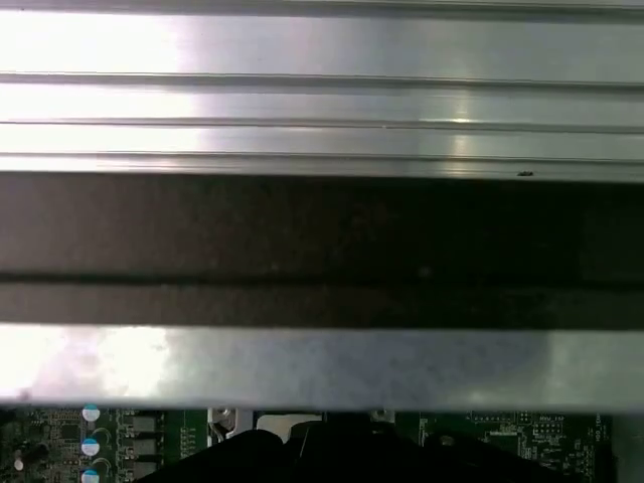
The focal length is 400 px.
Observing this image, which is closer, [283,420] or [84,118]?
[283,420]

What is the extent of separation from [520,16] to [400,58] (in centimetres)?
6.5

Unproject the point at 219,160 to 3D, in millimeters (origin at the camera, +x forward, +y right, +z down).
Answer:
(211, -53, -45)

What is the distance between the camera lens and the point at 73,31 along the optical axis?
20.1 cm

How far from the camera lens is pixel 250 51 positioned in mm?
203

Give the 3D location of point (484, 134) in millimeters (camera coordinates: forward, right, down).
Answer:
(210, 87, -59)

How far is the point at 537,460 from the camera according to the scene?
0.596ft

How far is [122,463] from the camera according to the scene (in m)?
0.18

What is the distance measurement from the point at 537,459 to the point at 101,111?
27.4cm

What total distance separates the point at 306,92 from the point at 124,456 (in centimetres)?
19.5

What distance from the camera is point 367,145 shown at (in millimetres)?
210

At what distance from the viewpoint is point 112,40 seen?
7.94 inches

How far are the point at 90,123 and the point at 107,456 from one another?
0.16m

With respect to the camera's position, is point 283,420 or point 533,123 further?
point 533,123

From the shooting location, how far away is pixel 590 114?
0.689 feet

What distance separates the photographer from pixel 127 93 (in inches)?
8.10

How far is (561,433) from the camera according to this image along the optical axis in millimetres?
182

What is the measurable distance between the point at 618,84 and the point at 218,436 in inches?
10.38

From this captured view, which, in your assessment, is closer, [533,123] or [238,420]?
[238,420]

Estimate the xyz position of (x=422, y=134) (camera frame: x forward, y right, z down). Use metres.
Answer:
(0.210, 0.054, -0.059)
